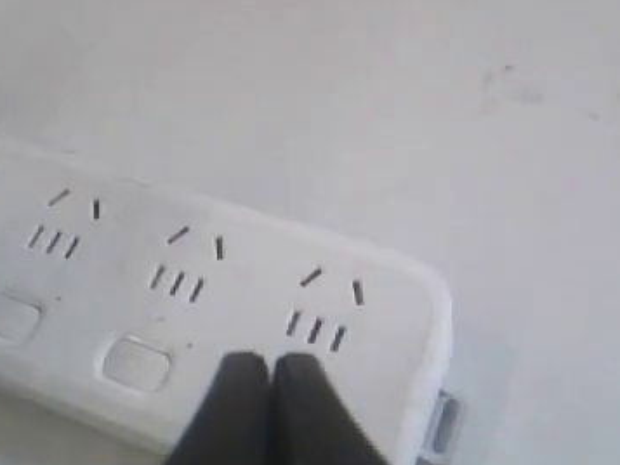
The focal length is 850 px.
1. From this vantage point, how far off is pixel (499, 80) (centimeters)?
30.6 cm, roughly.
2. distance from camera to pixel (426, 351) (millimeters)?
Close to 211 mm.
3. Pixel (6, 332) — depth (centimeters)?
22.0 cm from the camera.
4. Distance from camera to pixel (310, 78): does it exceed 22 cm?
Yes
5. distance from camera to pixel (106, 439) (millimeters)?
Estimated at 250 mm.
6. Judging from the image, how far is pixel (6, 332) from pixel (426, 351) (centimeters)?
It's about 10.8 cm.
